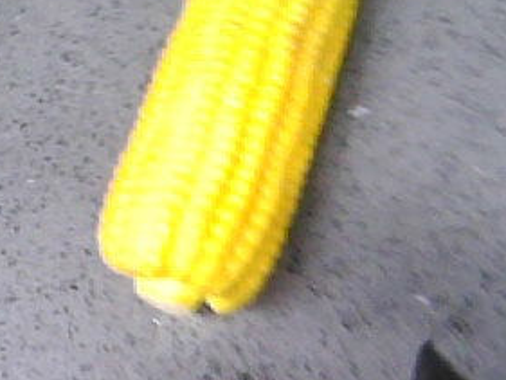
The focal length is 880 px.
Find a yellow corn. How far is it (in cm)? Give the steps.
Pixel: (198, 209)
Edges: (180, 18), (336, 73)
Size in the image = √((336 − 180)² + (73 − 18)²) = 165 px
Actual size ≈ 4.7 cm
Distance from the camera = focal length × actual size / size in the image = 880 × 4.7 / 165 = 25.1 cm
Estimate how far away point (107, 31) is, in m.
0.303
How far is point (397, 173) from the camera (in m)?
0.275
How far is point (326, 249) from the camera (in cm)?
27.2
